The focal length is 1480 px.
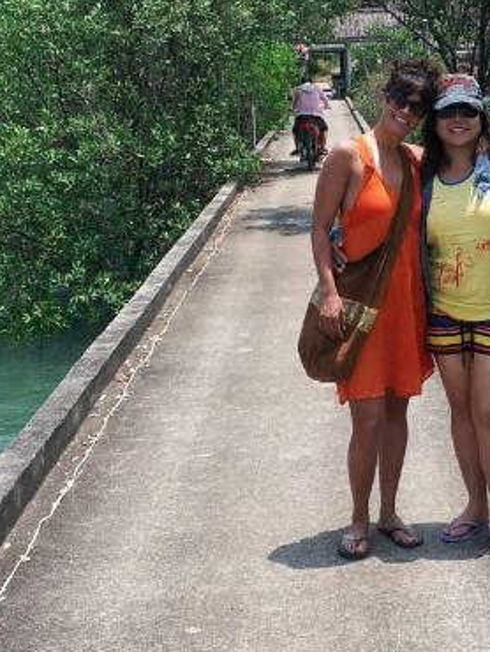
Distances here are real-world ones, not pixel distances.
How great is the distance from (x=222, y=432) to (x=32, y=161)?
41.7 feet

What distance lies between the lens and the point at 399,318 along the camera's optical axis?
593 centimetres

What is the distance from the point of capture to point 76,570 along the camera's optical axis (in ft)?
21.5

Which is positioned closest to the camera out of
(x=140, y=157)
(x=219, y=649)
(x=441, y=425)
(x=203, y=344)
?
(x=219, y=649)

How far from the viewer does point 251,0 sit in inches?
977

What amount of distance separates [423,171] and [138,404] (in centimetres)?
443

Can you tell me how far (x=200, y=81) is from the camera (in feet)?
75.6

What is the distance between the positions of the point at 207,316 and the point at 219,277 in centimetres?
230

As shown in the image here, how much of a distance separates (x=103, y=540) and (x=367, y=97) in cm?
3518

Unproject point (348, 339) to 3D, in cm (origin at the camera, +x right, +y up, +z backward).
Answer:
(41, -5, -586)

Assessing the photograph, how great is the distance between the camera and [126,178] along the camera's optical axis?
2176 cm

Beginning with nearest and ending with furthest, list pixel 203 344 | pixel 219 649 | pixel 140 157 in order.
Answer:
pixel 219 649 → pixel 203 344 → pixel 140 157

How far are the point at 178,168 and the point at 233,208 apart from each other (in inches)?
51.9

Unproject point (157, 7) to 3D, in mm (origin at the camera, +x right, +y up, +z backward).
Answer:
(-1274, 4648, -21559)

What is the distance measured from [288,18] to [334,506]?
59.8ft

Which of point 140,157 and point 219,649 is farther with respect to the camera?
point 140,157

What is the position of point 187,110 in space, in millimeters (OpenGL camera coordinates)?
(-883, 3336, -22830)

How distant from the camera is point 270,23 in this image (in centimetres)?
2518

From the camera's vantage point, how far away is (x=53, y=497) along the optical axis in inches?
302

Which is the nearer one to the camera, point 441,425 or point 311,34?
point 441,425

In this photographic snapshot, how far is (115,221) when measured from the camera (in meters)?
21.7

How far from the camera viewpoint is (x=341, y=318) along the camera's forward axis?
5827mm
